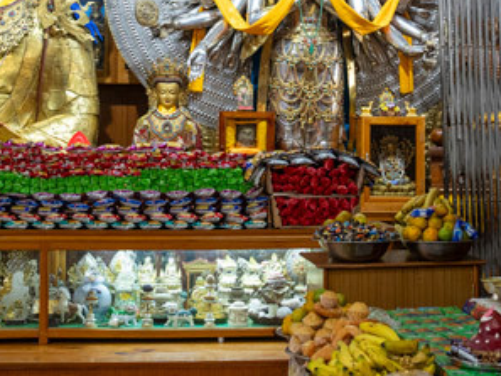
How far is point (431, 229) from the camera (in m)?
3.520
